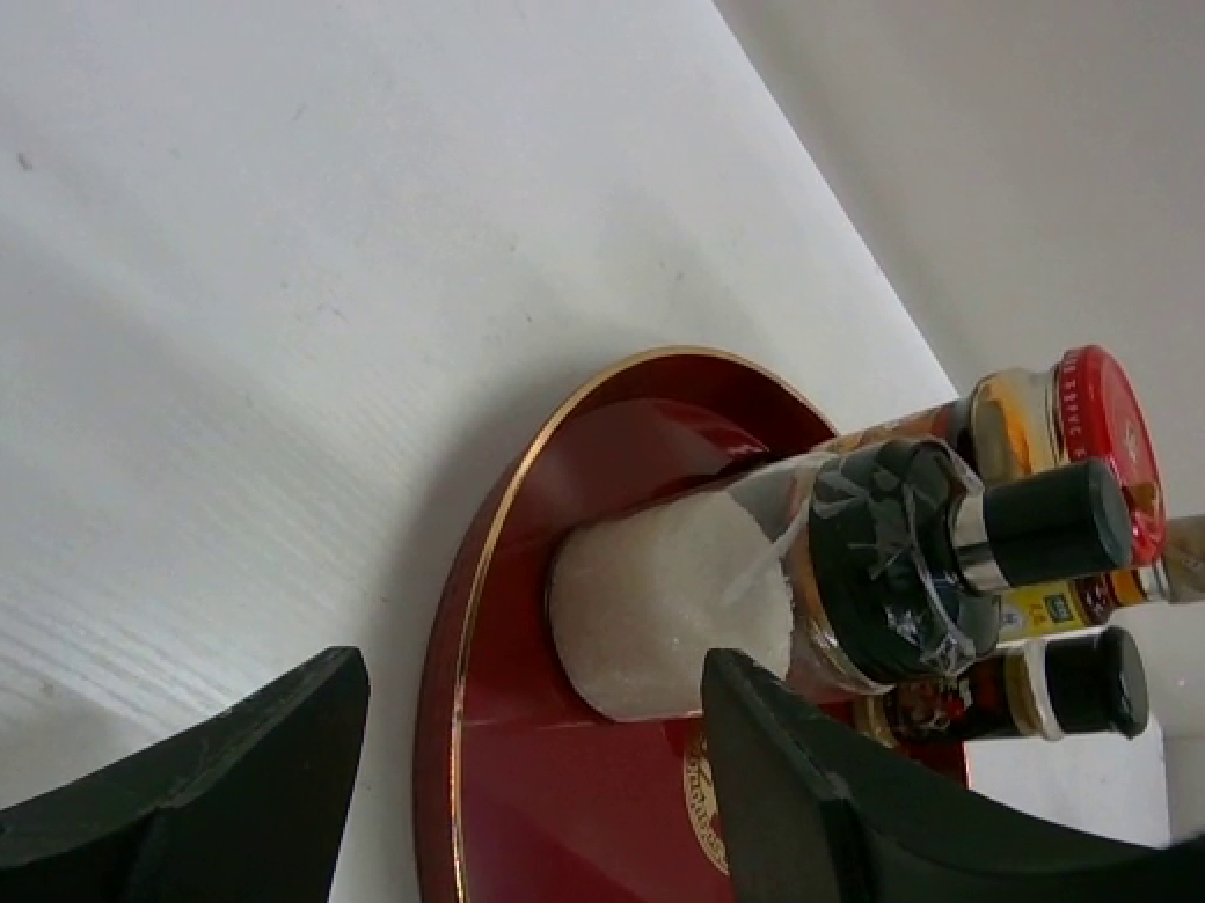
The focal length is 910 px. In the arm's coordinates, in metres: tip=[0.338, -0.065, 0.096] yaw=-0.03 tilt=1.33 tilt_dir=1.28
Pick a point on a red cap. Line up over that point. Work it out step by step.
Red cap: at (1099, 410)
Where the gripper would land: (274, 725)
Offset right in the picture ≈ 0.151 m
Offset up in the picture ≈ 0.087 m
Picture right, in the arm's axes = (cos(yaw), sin(yaw)) = (cos(-0.03), sin(-0.03)) = (1.000, -0.030)
Picture up, in the arm's axes = (-sin(yaw), cos(yaw)) = (0.030, 1.000)
Move = offset right × picture right + offset up × picture up = 0.151 × (1.000, -0.030) + 0.087 × (0.030, 1.000) = (0.154, 0.082) m
Goal = tip + move = (0.338, -0.065) + (0.154, 0.082) = (0.492, 0.017) m
Distance to move = √(0.154² + 0.082²) = 0.174 m
Lined up before the move (within 0.02 m)? 0.174 ≥ 0.02, so no
